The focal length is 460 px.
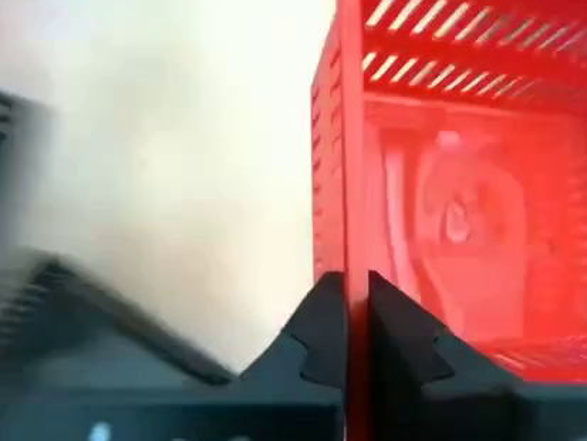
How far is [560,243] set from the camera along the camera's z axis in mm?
227

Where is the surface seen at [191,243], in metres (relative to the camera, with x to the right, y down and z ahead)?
(-0.077, 0.018, 0.347)

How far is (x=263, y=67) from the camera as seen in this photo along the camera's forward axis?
0.402 metres

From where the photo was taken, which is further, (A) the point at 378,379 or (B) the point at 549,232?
(B) the point at 549,232

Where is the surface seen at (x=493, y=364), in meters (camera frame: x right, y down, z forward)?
(0.029, 0.021, 0.066)

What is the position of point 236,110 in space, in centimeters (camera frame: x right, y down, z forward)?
(-4.7, -9.1, 38.3)

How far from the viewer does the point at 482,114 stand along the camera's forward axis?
22.2 cm

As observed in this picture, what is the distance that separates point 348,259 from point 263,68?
336 mm

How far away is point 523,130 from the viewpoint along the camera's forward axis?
8.97 inches

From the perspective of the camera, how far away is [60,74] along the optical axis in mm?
319

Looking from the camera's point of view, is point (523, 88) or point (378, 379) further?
point (523, 88)

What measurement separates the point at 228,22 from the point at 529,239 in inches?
11.70

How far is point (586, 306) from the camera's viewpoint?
0.745ft

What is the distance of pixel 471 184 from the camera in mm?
216

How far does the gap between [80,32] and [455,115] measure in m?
0.268

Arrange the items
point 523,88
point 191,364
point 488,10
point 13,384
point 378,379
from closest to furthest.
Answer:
point 378,379, point 488,10, point 523,88, point 13,384, point 191,364

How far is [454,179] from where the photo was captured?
0.214 m

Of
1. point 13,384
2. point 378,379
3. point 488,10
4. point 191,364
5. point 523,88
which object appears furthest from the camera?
point 191,364

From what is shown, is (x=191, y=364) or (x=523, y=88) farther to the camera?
(x=191, y=364)

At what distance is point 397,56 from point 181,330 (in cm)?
24.2

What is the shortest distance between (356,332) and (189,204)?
28.6cm

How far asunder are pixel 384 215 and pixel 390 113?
46mm

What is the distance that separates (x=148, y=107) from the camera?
34.6 centimetres
